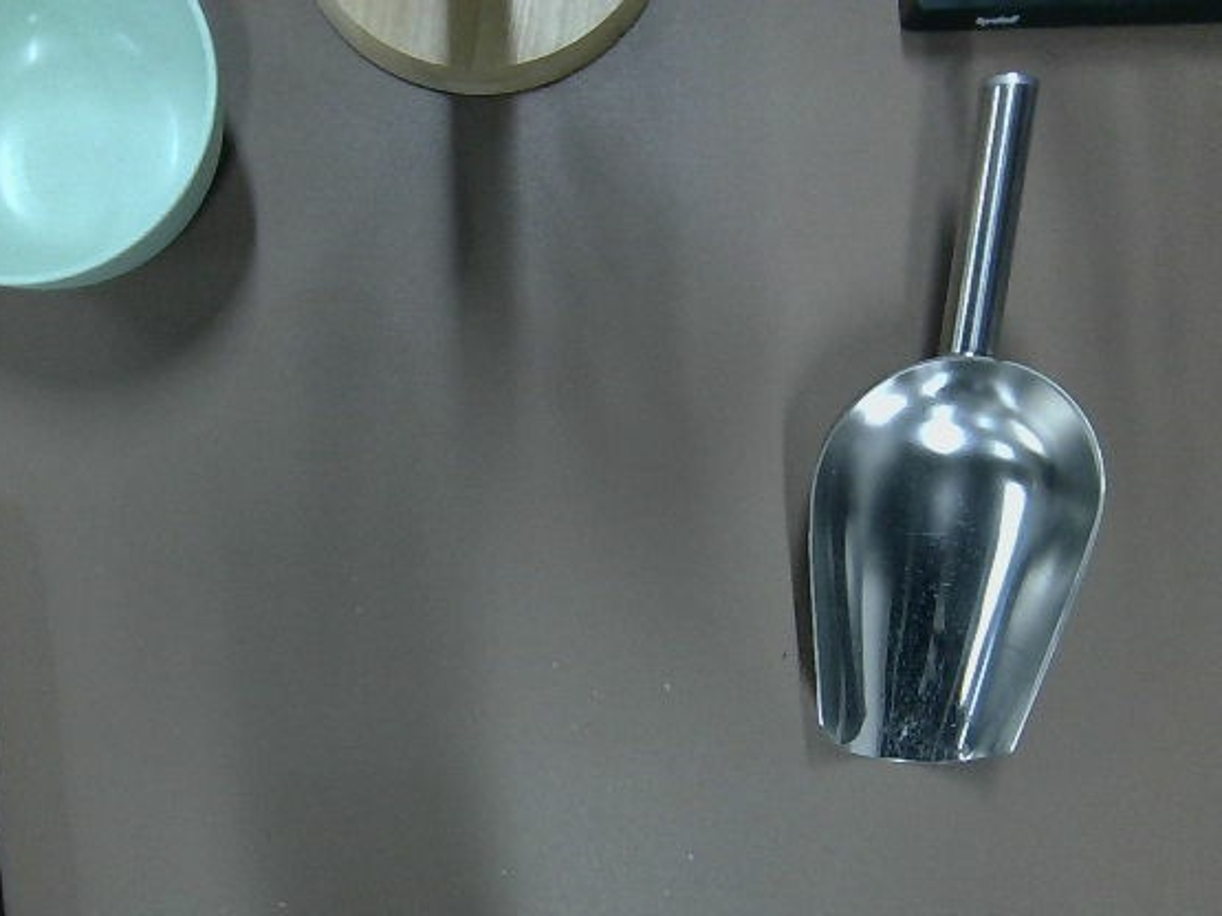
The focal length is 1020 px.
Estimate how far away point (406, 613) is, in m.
0.39
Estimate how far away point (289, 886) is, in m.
0.39
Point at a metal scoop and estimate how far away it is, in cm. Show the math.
Location: (956, 562)
Edge pixels: (868, 390), (1104, 468)
Size in the image = sqrt((1104 - 868)^2 + (468 - 390)^2) = 249 px
Real size: about 8.2 cm
Depth = focal length * real size / size in the image = 1020 * 8.2 / 249 = 33.6 cm
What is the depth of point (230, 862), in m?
0.39
